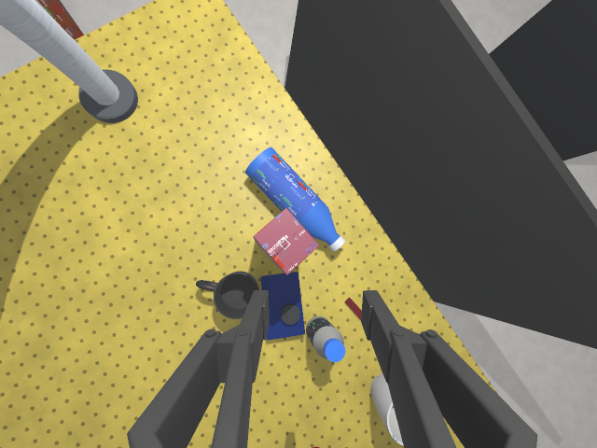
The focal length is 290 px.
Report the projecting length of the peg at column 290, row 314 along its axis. 0.010 metres.
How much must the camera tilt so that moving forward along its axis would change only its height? 9°.
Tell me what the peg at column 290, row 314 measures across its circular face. 0.034 metres.
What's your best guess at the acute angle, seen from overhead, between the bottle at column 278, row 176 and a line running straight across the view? 46°.
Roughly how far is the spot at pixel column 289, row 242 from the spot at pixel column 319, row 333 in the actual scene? 0.182 metres.
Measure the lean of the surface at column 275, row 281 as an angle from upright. 90°.
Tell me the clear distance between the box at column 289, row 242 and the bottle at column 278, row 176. 0.016 metres.
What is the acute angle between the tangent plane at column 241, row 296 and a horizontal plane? 0°.
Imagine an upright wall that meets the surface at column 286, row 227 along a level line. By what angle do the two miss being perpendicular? 0°.
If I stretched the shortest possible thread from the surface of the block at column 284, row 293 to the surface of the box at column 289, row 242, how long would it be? 0.013 metres.
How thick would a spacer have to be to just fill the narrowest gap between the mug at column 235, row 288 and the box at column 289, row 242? 0.042 metres.
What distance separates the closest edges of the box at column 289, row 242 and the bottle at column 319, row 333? 0.114 metres.
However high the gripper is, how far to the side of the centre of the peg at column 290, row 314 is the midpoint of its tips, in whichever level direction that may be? 0.078 metres.
